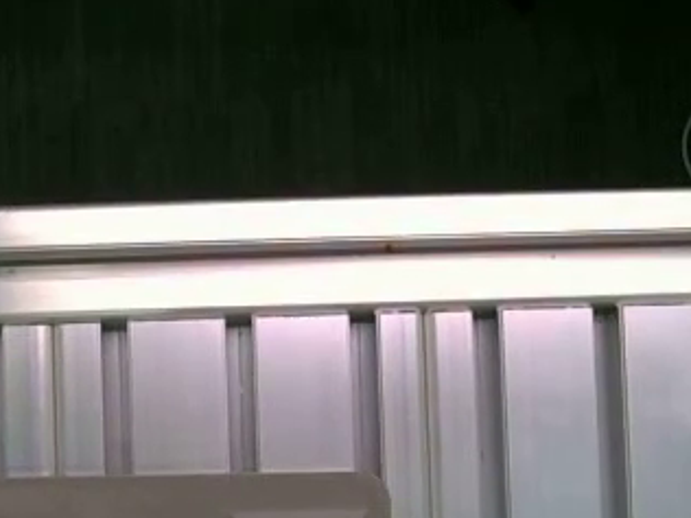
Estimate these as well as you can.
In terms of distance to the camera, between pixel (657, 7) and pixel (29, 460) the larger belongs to pixel (657, 7).
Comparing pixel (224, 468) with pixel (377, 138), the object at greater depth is pixel (377, 138).
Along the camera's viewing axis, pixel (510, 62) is 118.9 centimetres out.
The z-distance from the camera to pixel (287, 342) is 27.6 centimetres.
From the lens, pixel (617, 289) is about 29.1 centimetres away.
